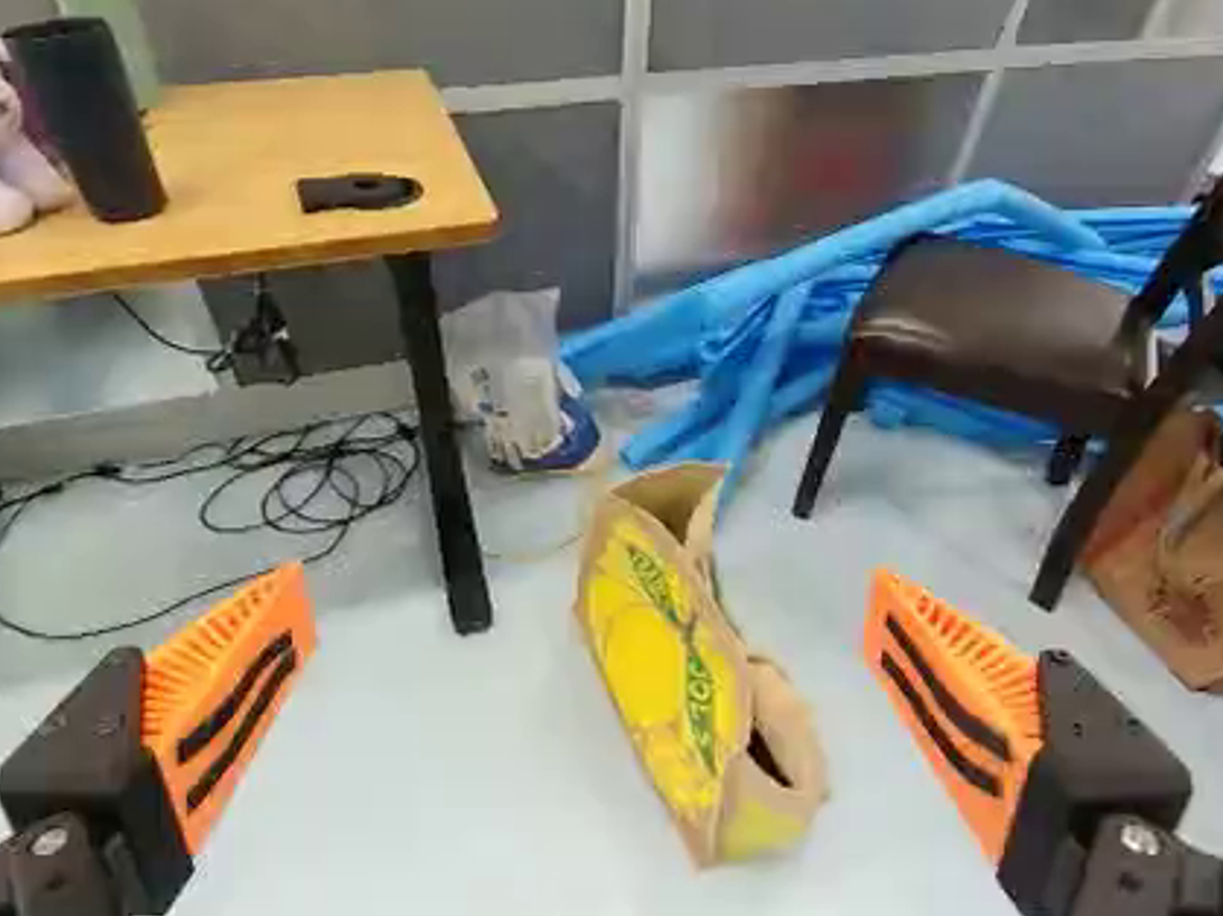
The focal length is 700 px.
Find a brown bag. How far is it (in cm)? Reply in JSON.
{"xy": [1192, 558], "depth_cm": 108.6}
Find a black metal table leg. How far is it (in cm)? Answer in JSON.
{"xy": [465, 587], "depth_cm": 118.4}
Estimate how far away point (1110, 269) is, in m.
1.611
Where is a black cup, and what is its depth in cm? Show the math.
Pixel: (71, 74)
Edge pixels: (39, 136), (136, 105)
Size in the image = √((136 - 39)² + (136 - 105)²) = 102 px
True size ≈ 9.1 cm
Distance from the camera = focal length · true size / size in the image = 700 · 9.1 / 102 = 62.5 cm
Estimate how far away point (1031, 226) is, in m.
1.498
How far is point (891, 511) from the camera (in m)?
1.382
